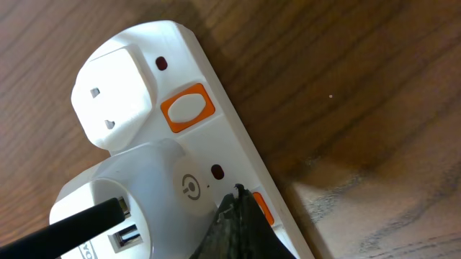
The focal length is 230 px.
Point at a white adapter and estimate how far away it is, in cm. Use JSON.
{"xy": [151, 99], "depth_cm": 10.8}
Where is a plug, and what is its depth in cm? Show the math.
Pixel: (112, 104)
Endpoints: (94, 59), (130, 140)
Span in the image = √((130 − 94)² + (140 − 59)²) = 89 px
Physical span ≈ 4.5 cm
Distance = focal length × physical span ÷ span in the image = 230 × 4.5 ÷ 89 = 11.6 cm
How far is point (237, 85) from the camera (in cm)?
12.4
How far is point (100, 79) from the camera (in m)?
0.12
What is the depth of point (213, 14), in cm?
12.4
